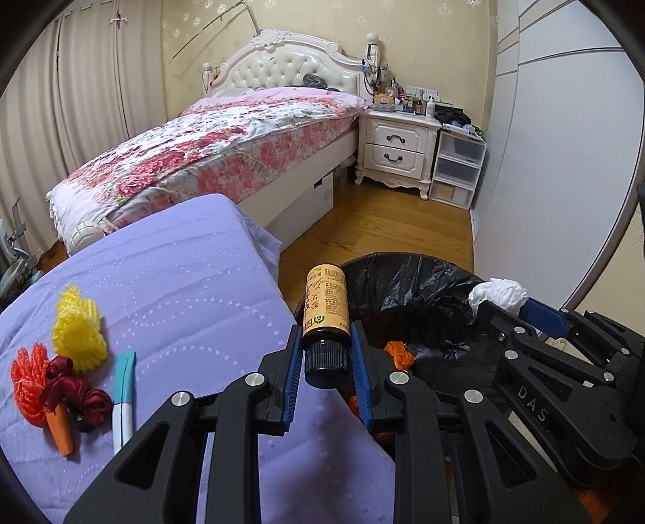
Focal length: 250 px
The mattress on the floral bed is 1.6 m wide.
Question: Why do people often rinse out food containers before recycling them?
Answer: Rinsing removes leftover food that could smell, attract pests or spoil other recyclables.

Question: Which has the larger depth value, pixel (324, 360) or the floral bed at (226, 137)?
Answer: the floral bed at (226, 137)

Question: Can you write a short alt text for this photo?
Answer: A robot gripper holds a small brown bottle near a lined trash bin in a bedroom.

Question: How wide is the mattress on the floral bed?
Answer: 1.6 m

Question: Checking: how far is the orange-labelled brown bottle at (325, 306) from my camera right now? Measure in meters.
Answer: 0.114 metres

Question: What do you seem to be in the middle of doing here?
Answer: Throwing a bottle in the trash

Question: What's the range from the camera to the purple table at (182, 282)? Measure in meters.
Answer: 0.196 metres

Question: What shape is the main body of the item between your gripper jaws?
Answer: Cylindrical

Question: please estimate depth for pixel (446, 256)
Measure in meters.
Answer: 1.160 metres

